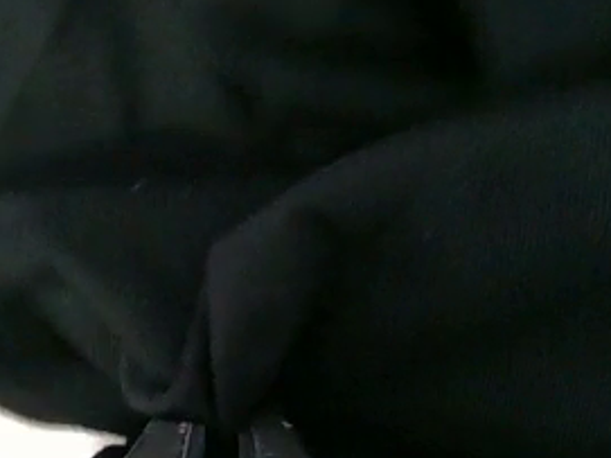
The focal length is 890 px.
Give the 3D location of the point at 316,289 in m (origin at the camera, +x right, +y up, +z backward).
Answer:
(0.001, -0.009, -0.132)

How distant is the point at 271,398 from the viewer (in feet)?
0.440

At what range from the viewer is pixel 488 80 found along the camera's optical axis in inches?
5.64

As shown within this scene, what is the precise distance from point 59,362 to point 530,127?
83 mm

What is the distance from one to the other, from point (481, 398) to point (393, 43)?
2.24 inches

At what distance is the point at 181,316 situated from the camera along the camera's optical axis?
134 mm

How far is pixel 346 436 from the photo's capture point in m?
0.139

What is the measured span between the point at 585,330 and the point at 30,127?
0.095 m

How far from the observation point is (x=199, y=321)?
0.132 m

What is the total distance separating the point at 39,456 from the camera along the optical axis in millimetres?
154

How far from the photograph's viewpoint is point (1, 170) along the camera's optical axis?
148 millimetres

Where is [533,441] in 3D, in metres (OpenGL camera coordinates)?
(0.034, -0.032, -0.136)

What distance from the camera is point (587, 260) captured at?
0.435 feet

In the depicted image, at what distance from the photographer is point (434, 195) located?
0.436 ft

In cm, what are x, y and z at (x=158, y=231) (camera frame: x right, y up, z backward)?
(-2.3, 0.0, -13.9)

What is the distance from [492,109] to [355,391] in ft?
0.157

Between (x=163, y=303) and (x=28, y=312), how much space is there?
2.5 cm

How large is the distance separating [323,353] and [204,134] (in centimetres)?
4.2
